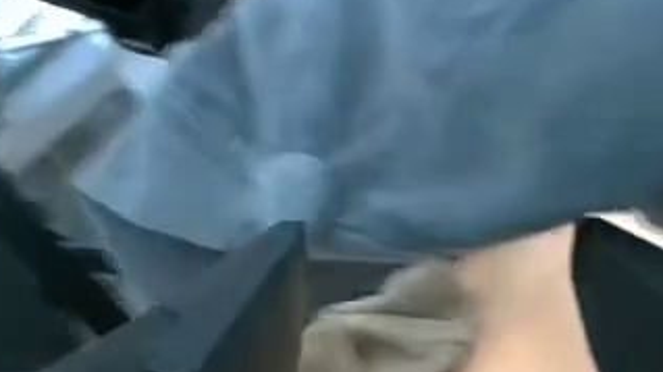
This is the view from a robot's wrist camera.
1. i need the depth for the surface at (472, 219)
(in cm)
~10.8 cm.
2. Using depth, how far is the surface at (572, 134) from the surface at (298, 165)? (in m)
~0.048 m.
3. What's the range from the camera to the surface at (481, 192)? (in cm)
~10.7 cm.
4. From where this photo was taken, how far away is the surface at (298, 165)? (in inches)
~4.8 in.
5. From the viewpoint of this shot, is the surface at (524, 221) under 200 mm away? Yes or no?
Yes.
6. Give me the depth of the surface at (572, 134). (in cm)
~10.0 cm.
